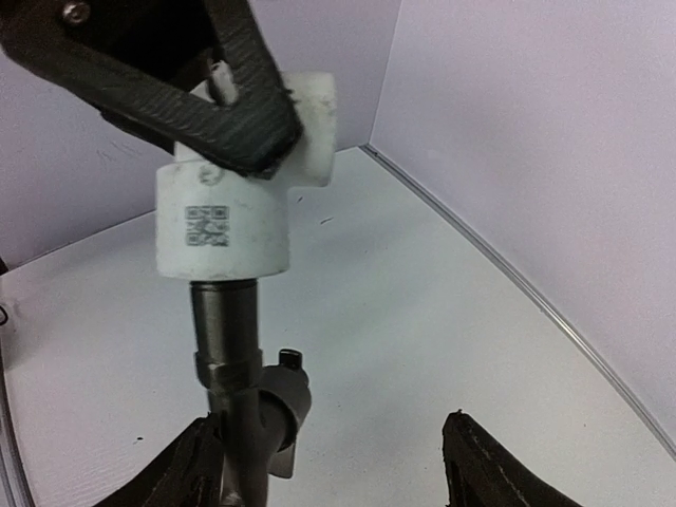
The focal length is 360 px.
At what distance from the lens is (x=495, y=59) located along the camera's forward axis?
458mm

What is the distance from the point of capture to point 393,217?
1.958 ft

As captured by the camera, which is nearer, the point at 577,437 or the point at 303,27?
the point at 577,437

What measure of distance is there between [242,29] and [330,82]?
26 mm

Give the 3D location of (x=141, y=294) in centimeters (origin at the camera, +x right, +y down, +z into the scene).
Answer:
(-24.6, 5.2, 42.9)

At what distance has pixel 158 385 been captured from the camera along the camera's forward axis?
35.5 centimetres

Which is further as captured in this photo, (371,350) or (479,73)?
(479,73)

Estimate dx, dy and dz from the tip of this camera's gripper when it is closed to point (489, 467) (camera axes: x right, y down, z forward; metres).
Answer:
(0.032, -0.005, -0.030)

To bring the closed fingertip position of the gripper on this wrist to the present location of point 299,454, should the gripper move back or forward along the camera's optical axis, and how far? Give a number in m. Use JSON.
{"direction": "forward", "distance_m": 0.236}

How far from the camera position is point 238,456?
3.61 inches

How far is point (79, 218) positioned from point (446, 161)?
0.63 meters

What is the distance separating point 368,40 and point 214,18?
1.993 feet

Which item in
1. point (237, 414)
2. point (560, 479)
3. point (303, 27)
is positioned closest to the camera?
point (237, 414)

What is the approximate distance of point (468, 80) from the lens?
51.6 centimetres

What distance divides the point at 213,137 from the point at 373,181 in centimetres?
60.2

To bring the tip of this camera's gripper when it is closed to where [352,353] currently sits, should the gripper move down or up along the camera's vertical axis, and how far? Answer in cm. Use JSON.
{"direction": "down", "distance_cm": 6.6}

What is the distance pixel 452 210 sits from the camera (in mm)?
650

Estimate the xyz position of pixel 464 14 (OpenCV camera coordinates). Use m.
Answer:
(0.211, -0.377, 0.461)

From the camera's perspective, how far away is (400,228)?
0.58 meters

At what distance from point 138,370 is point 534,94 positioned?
63.0 cm

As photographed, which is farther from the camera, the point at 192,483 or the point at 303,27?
the point at 303,27

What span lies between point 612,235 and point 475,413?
0.31 meters

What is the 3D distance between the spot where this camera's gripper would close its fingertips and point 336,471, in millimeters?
284

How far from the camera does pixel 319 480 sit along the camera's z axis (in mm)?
315

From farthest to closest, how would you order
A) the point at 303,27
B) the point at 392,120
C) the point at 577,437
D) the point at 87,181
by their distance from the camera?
the point at 392,120 > the point at 303,27 > the point at 87,181 > the point at 577,437

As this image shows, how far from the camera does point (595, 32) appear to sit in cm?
31.7

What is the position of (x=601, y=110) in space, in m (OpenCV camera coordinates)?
(0.355, -0.188, 0.359)
